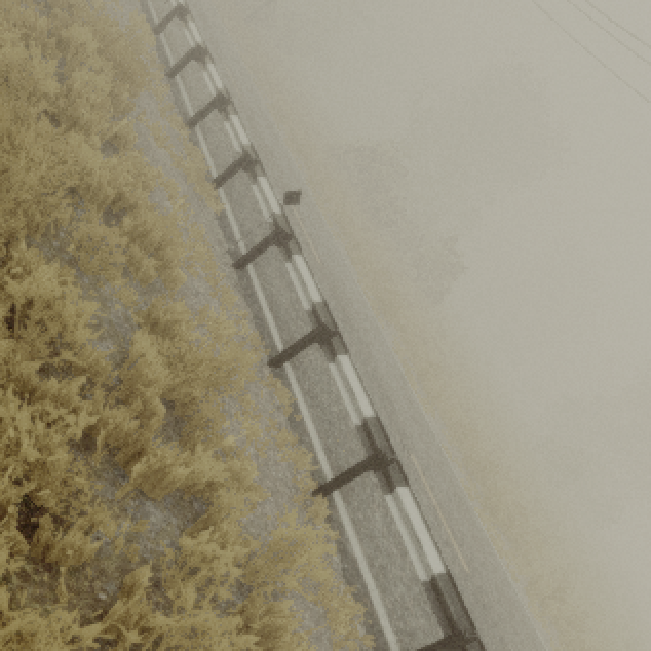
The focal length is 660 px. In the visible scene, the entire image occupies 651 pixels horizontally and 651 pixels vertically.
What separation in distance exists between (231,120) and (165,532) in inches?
364

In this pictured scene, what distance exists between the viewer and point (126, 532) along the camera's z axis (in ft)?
13.4

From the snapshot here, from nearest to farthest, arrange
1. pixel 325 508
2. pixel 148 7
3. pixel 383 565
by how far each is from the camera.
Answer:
pixel 325 508, pixel 383 565, pixel 148 7

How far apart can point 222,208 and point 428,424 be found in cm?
712

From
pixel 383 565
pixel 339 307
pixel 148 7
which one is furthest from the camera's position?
pixel 148 7

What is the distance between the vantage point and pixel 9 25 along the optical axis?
7631 mm

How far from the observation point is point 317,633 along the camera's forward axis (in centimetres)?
532

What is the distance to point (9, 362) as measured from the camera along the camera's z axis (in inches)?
161

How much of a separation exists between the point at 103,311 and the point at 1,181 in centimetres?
127

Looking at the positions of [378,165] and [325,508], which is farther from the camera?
[378,165]

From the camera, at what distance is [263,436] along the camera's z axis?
697 cm

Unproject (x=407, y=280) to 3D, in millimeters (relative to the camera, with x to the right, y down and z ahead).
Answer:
(3998, -1980, 34299)

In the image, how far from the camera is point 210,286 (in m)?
8.47

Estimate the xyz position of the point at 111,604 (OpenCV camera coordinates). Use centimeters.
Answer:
(-126, 165, 358)

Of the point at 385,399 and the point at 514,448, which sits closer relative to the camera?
the point at 385,399

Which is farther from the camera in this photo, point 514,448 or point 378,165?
point 378,165

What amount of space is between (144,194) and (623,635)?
24.0 metres

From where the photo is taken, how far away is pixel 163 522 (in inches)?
175

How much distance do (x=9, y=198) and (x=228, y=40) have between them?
24.6 metres

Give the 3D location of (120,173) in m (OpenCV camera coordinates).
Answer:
(-2.11, -1.49, 6.85)

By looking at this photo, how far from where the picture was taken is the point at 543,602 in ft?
48.7

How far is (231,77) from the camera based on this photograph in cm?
2051
